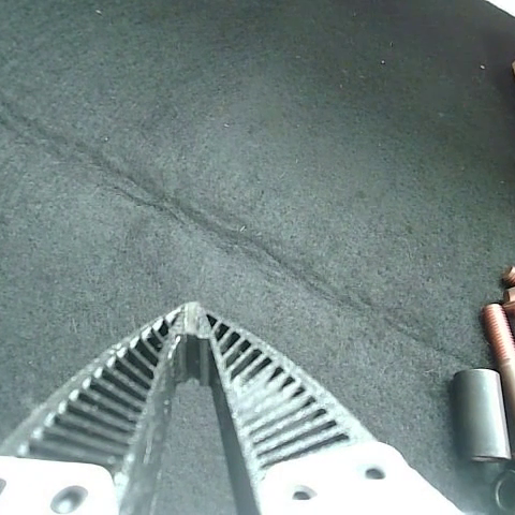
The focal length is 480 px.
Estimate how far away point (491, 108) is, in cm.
30.0
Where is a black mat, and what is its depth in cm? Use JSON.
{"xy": [227, 161], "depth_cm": 22.4}
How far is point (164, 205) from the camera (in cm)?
20.4
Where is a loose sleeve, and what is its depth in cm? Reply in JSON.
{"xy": [480, 413], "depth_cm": 19.0}
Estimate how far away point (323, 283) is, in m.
0.209
